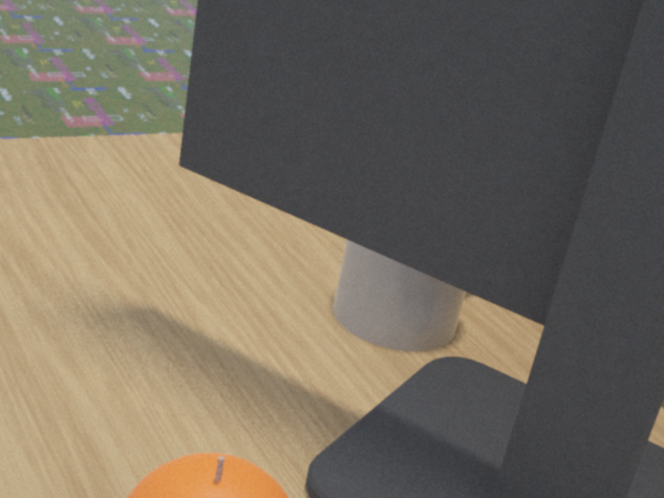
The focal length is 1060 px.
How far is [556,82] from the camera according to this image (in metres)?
0.457

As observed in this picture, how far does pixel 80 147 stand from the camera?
829 millimetres

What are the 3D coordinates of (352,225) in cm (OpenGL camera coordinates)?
(1.1, 1.2, -53.8)

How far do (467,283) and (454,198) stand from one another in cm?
4.3

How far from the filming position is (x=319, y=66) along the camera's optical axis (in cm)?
51.9

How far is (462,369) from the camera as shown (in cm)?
61.5

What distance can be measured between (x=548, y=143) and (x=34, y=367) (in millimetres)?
292

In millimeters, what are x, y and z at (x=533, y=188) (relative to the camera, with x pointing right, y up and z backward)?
(91, 27, -478)

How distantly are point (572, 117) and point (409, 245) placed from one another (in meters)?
0.107

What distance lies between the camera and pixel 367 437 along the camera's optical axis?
1.774 feet

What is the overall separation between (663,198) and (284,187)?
0.206 metres

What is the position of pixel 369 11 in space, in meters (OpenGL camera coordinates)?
(0.018, 0.111, -0.495)

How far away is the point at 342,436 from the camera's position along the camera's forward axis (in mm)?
538

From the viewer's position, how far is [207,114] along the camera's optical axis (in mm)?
567

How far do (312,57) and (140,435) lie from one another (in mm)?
206

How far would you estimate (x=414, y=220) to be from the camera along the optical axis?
1.696ft

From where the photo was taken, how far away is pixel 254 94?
54.6 cm
